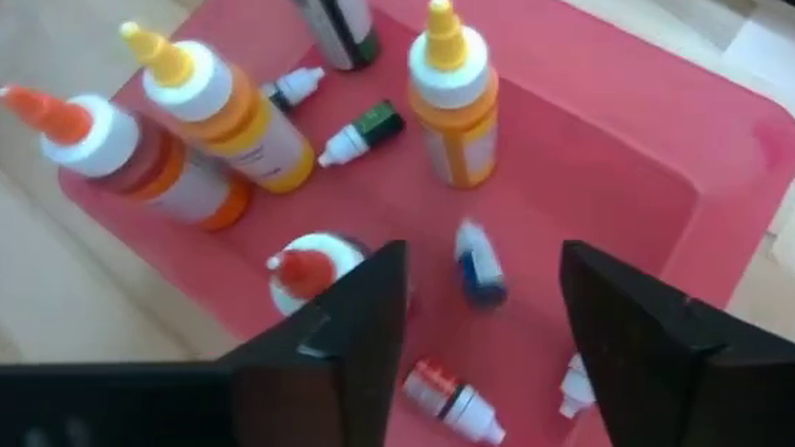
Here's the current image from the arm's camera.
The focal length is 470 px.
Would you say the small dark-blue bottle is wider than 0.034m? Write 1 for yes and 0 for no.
0
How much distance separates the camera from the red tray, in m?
0.207
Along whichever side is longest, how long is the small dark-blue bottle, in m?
0.043
